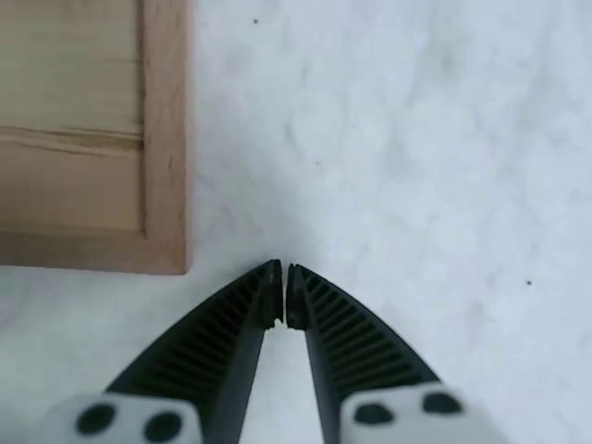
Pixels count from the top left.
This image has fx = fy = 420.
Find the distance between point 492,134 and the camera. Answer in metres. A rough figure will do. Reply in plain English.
Approximately 0.11 m.
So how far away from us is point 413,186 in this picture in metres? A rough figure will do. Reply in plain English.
The camera is 0.12 m from point 413,186.
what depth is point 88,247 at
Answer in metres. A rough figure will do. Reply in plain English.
About 0.11 m from the camera.
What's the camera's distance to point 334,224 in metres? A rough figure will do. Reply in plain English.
Roughly 0.12 m.
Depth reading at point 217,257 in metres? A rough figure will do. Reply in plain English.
Somewhere near 0.12 m.
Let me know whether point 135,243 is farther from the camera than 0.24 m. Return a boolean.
false
